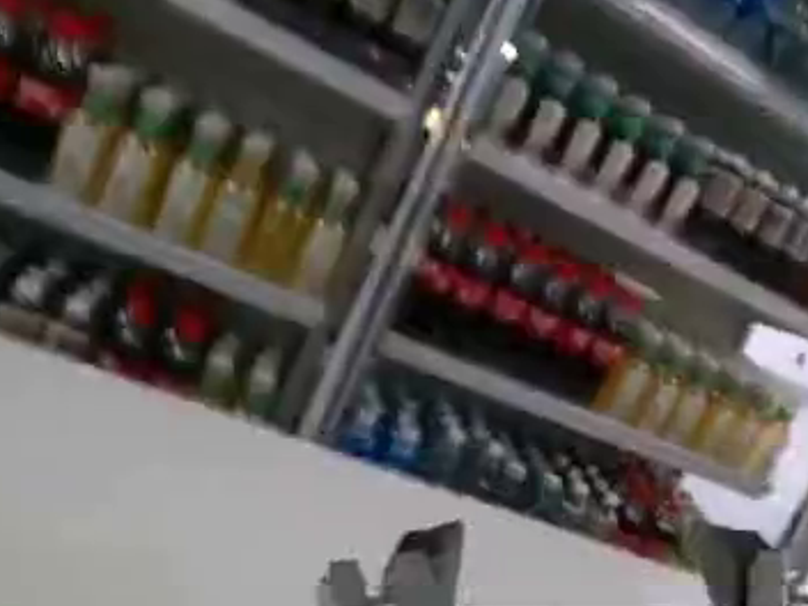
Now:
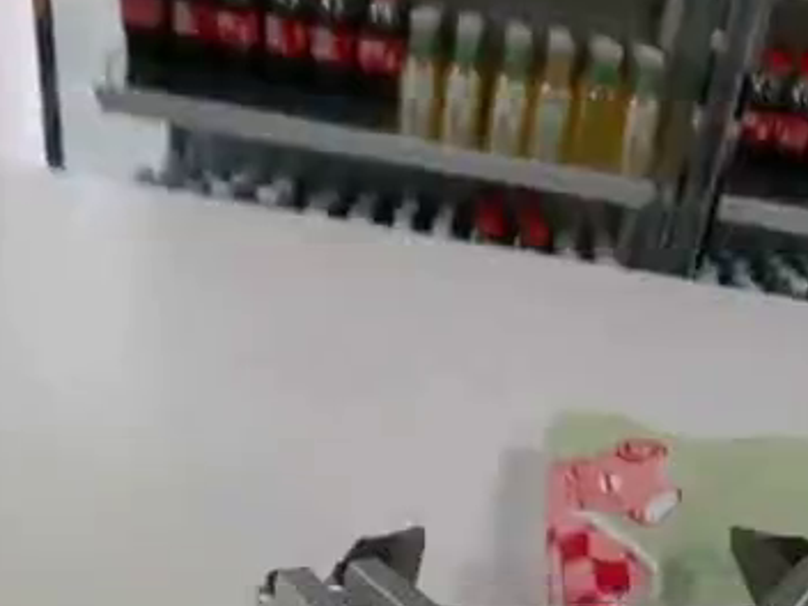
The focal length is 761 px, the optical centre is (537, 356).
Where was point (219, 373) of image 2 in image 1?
out of view
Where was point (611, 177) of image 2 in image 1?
[283, 290]
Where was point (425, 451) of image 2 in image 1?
out of view
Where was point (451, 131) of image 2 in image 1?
[112, 200]
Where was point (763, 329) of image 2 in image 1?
[282, 482]
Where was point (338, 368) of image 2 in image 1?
out of view
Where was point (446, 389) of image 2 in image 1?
out of view
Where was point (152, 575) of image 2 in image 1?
out of view
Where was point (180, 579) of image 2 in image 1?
out of view
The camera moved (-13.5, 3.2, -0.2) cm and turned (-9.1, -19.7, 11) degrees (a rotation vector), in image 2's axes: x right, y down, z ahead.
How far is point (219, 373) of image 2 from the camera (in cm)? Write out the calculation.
Match in image 1: out of view, so can't triangulate
Estimated depth ≈ 34.3 cm
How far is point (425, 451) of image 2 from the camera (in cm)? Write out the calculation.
Match in image 1: out of view, so can't triangulate
Estimated depth ≈ 31.9 cm
